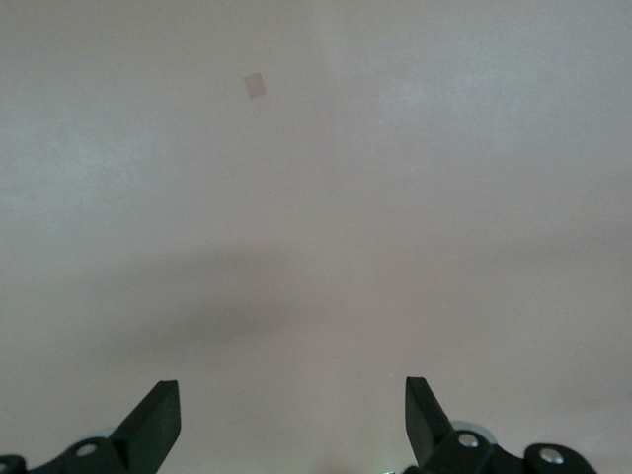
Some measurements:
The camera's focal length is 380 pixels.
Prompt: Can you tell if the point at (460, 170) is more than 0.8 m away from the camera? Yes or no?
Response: No.

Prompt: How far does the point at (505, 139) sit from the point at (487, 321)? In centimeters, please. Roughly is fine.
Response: 27 cm.

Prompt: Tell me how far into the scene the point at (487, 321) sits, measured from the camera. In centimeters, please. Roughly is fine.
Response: 57 cm.

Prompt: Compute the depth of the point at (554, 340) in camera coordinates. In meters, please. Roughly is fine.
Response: 0.58 m.

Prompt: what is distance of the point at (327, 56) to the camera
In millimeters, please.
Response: 505 mm.

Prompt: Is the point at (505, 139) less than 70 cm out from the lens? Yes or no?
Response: Yes.

